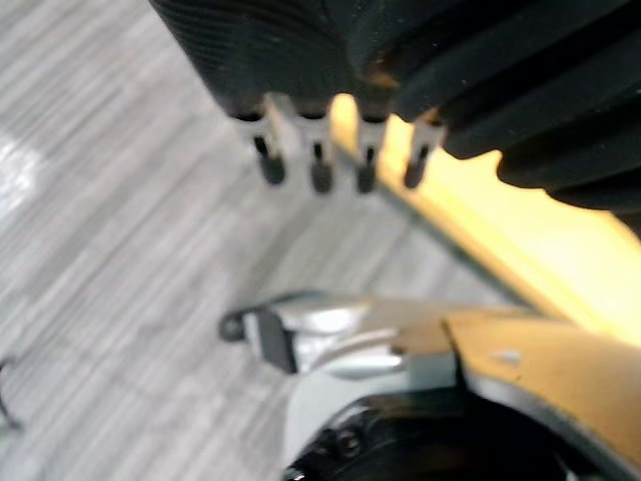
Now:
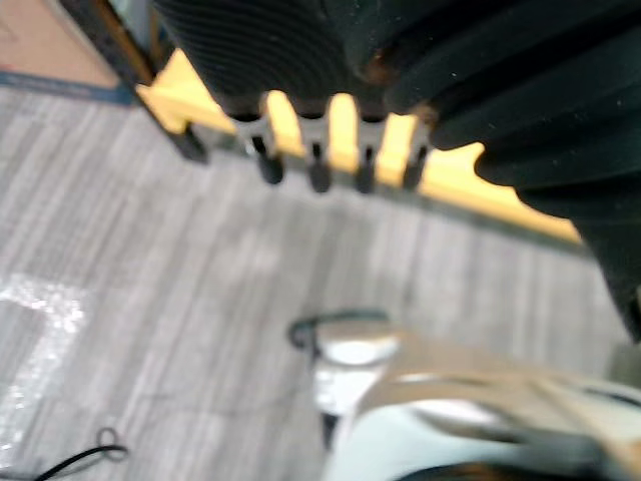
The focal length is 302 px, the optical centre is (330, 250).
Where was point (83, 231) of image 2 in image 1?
[41, 97]
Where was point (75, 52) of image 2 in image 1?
out of view
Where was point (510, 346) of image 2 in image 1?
hidden
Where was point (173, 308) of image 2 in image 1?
[110, 212]
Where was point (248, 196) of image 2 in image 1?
[231, 128]
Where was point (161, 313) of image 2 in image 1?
[96, 213]
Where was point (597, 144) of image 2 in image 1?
on the gripper
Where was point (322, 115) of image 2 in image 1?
on the gripper
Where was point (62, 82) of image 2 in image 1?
out of view
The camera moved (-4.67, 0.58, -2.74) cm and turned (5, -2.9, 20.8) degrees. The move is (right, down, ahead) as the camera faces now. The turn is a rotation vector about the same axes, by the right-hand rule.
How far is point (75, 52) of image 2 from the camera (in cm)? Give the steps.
In image 1: out of view, so can't triangulate
Depth by eye ≈ 48.1 cm
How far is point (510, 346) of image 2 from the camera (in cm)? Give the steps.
In image 1: hidden, so can't triangulate
Depth by eye ≈ 55.5 cm
